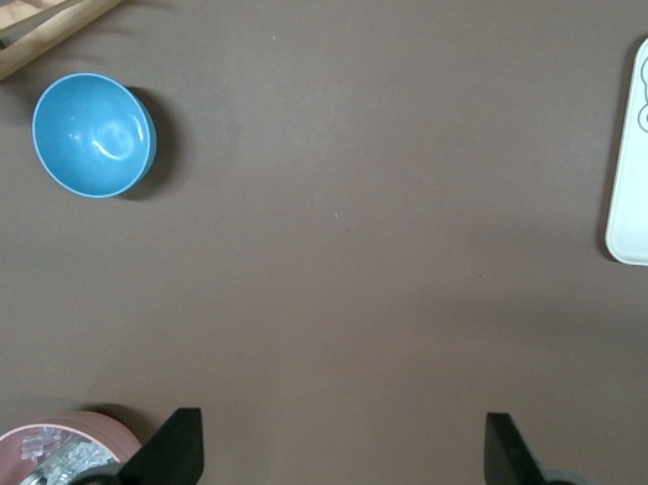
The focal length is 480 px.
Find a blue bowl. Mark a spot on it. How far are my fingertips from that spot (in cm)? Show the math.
Where the fingertips would meet: pixel (345, 439), depth ~ 16.4 cm
Blue bowl: pixel (94, 135), depth ~ 56.5 cm
Forward = object depth - fingertip depth = 56.5 - 16.4 = 40.1 cm
Right of the fingertips ~ -32.3 cm
Down from the fingertips ~ -20.8 cm
Straight-line distance = sqrt(forward**2 + right**2 + down**2) = sqrt(40.1**2 + (-32.3)**2 + (-20.8)**2) = 55.5 cm
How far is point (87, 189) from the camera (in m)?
0.55
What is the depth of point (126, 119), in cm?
55.9
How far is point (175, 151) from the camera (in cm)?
58.2
